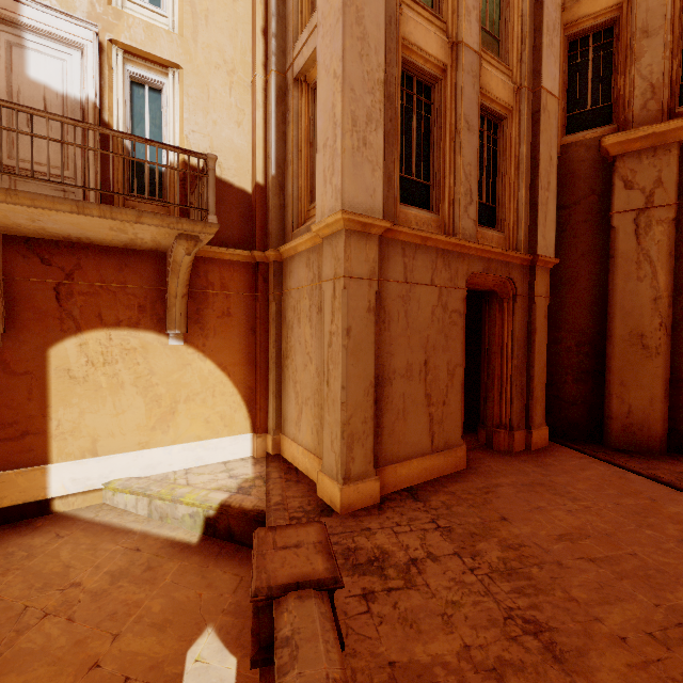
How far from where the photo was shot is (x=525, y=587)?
3.80 m

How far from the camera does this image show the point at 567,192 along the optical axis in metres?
9.12

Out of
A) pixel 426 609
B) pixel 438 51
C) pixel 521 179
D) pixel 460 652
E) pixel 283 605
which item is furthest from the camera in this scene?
pixel 521 179

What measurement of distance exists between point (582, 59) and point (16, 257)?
13.7 metres

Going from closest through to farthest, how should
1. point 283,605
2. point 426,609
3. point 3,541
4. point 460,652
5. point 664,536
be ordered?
point 283,605, point 460,652, point 426,609, point 664,536, point 3,541

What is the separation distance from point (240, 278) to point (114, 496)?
4.95 m

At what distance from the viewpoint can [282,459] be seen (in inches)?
295

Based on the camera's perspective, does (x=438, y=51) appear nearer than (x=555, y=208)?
Yes

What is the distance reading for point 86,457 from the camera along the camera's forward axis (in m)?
6.30

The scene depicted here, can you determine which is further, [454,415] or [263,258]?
[263,258]

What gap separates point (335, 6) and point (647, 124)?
7.90 meters

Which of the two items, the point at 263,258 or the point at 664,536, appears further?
the point at 263,258

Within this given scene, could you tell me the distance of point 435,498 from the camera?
228 inches

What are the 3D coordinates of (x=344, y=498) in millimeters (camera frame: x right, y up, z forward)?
(41, -2431, 5273)

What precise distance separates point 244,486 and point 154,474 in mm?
2013

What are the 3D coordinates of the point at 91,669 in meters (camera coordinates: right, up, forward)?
(-2.79, -3.65, 3.80)

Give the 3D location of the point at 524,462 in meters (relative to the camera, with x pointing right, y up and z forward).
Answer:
(3.98, -2.64, 7.43)

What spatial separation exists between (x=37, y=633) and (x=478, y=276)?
8884 millimetres

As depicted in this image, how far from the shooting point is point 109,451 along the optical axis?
6.48m

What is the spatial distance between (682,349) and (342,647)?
9.99 m

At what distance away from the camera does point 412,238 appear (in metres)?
6.09

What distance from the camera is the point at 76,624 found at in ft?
14.0

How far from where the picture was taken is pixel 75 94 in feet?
19.5
